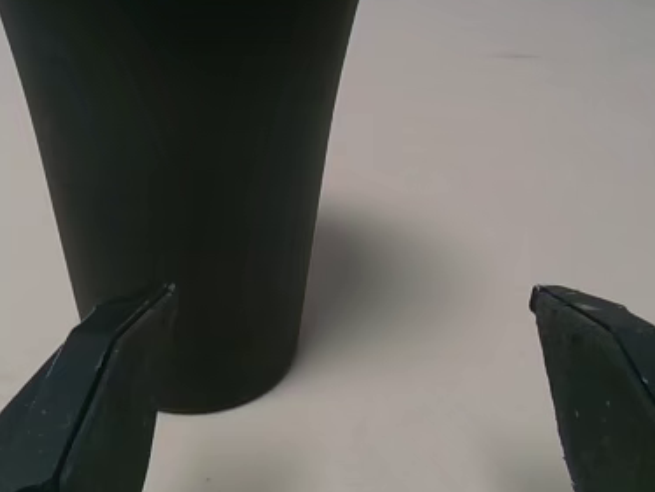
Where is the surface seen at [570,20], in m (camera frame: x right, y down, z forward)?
(0.177, -0.165, 0.515)

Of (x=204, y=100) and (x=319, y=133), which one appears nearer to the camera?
(x=204, y=100)

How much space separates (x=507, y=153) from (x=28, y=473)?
0.885 feet

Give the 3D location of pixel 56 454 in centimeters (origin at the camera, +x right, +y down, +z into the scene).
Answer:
(-3.1, 2.4, 7.7)

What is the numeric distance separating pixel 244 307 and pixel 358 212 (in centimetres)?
10.3

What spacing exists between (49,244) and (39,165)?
0.058m

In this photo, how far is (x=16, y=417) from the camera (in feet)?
0.272

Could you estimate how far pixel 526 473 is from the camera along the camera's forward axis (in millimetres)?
162

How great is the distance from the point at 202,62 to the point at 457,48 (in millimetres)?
343

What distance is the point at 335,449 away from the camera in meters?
0.163

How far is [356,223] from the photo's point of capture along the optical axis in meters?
0.250

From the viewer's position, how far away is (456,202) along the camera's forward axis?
0.269 meters

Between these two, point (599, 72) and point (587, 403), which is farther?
point (599, 72)

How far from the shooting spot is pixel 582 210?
0.272 meters

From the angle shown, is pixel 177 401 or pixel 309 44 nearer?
pixel 309 44

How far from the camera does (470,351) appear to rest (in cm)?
19.7

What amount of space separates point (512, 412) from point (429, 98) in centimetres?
21.5

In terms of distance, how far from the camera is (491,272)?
0.231 meters

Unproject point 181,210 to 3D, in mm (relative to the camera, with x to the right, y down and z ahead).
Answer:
(-30, -7, 139)

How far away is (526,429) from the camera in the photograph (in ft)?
0.569

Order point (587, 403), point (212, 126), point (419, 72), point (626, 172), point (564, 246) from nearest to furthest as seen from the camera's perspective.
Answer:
point (587, 403) < point (212, 126) < point (564, 246) < point (626, 172) < point (419, 72)

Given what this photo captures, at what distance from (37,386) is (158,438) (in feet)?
0.248

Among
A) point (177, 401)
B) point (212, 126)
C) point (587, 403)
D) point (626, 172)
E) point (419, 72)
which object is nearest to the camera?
point (587, 403)
